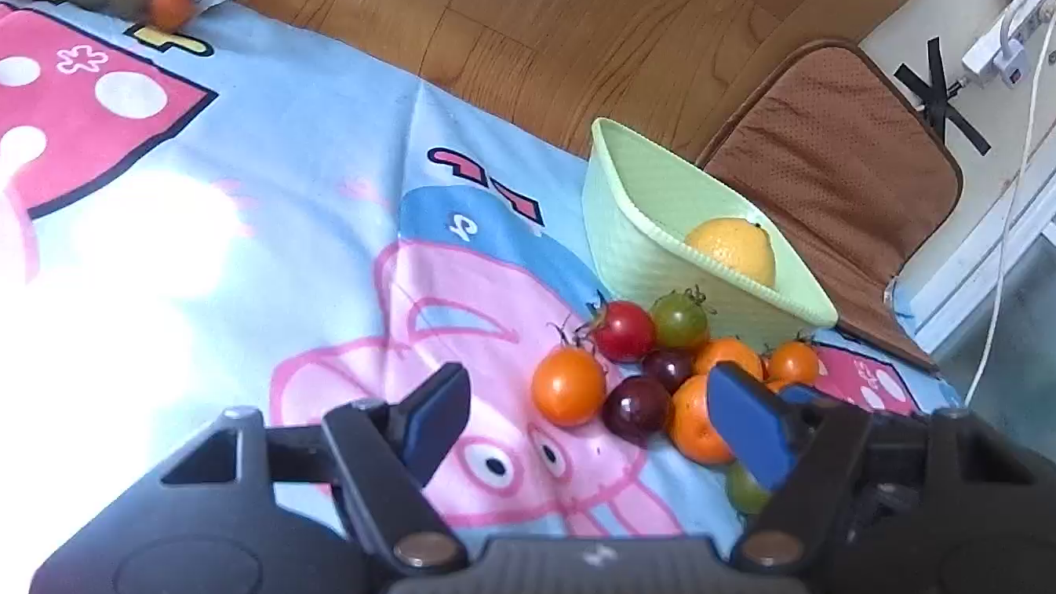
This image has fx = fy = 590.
Does the width of the green tomato at (678,313) exceed 4.6 centimeters?
no
Which sits further from the lens, the pale green basket or the brown cushion?
the brown cushion
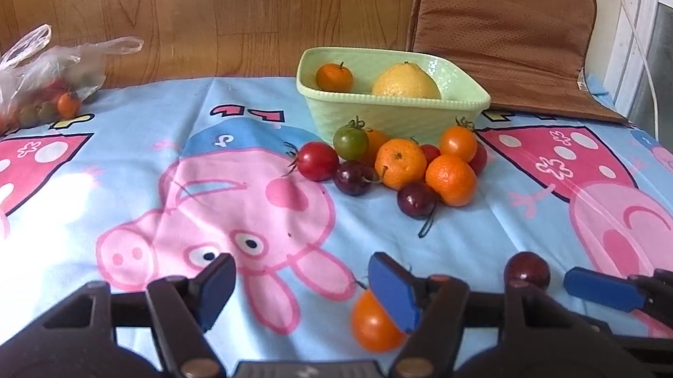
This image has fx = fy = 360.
Which sits further from the lens, the bag at (30,89) or the green tomato at (351,142)?
the bag
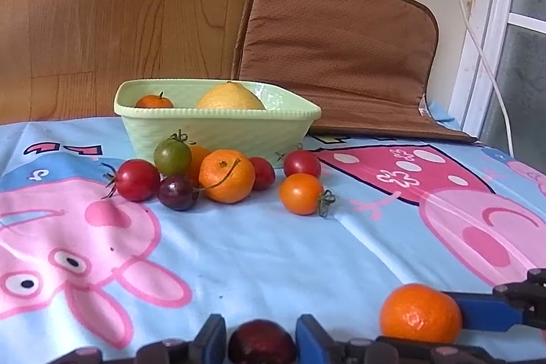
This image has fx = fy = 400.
Which sits further from the lens, the green tomato at (173,156) or the red cherry tomato at (299,161)?
the red cherry tomato
